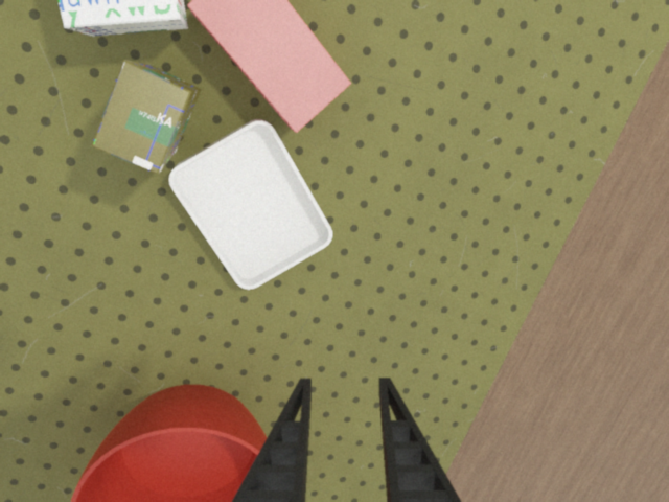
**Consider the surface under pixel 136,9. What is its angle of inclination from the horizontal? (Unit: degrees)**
0

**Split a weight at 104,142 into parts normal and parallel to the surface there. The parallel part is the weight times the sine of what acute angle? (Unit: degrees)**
1

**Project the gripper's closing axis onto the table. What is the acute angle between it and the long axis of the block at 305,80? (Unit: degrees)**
51

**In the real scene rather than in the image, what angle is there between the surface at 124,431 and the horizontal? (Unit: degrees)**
84

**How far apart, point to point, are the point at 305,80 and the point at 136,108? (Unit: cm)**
10.2

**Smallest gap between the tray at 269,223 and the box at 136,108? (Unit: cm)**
0.7

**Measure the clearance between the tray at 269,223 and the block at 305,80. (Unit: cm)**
0.8

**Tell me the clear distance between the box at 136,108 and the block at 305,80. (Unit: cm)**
2.6

